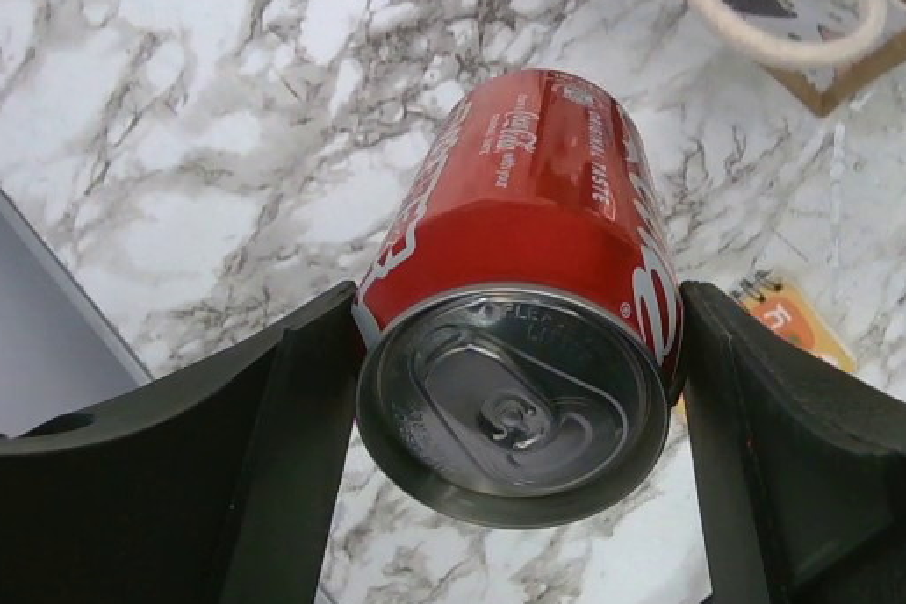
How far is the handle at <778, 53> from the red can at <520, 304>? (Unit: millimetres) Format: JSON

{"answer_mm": 158}

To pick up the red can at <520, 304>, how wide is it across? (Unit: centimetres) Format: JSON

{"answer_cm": 5.8}

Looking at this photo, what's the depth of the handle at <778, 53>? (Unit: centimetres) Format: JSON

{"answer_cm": 22.8}

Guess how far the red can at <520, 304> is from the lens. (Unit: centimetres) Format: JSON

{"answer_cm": 10.8}

